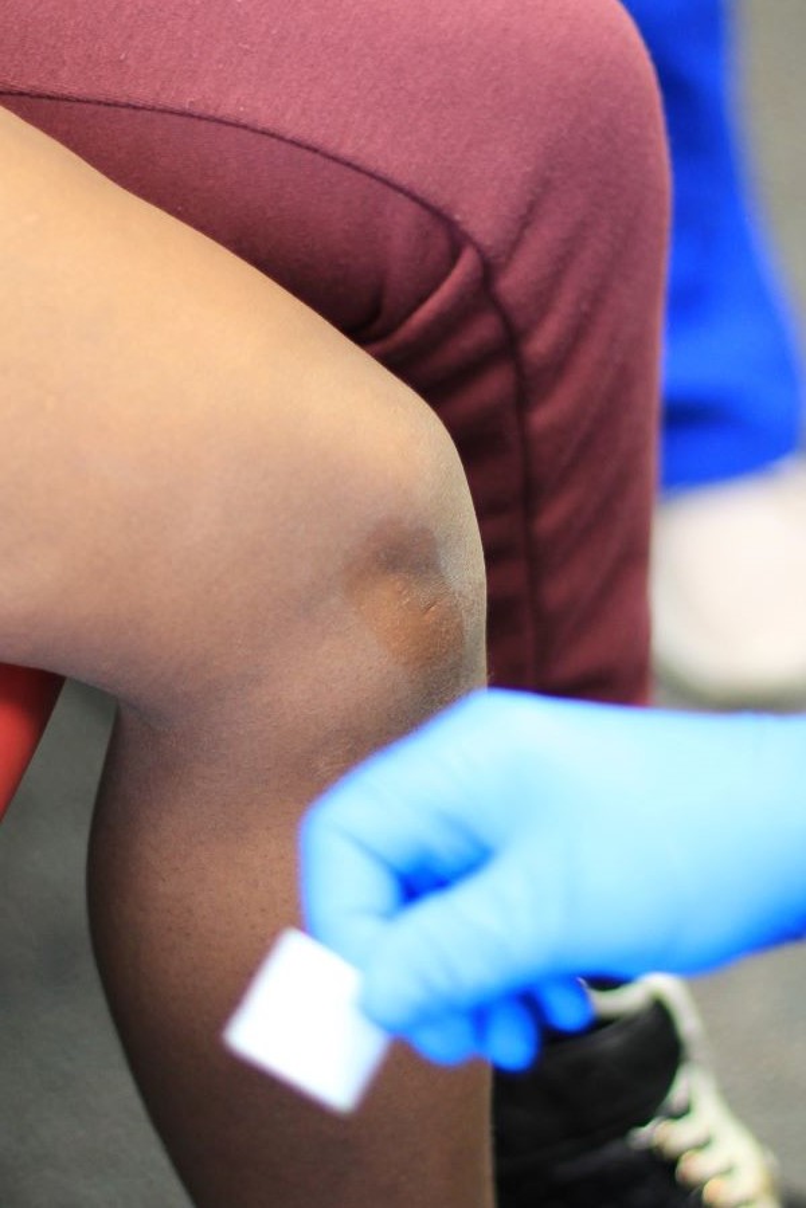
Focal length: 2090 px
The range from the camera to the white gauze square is 56 centimeters.
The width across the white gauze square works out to 3 centimeters.
